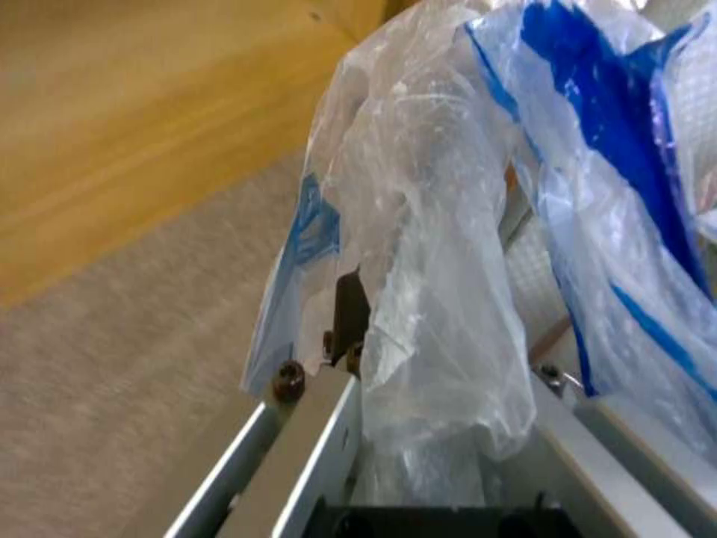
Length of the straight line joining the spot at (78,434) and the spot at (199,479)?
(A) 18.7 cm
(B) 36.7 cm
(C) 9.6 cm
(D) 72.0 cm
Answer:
B
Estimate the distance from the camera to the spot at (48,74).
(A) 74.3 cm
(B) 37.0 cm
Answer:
B
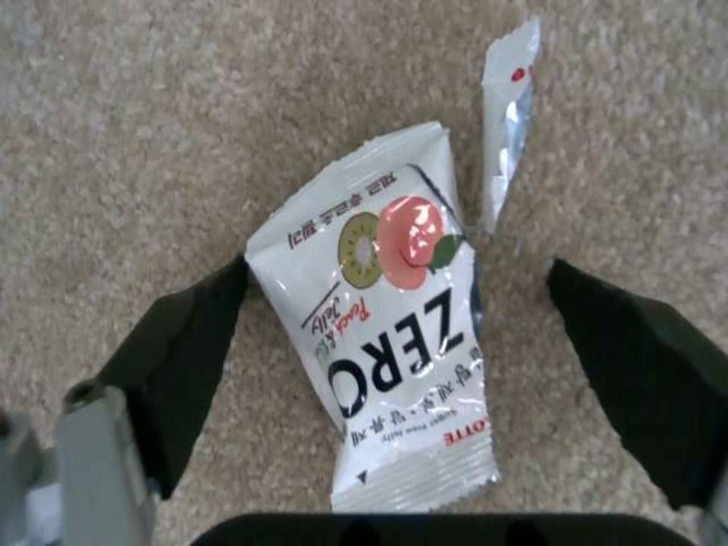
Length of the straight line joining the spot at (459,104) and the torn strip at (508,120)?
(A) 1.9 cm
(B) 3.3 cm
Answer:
A
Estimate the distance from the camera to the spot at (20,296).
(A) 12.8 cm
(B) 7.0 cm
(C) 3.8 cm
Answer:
A
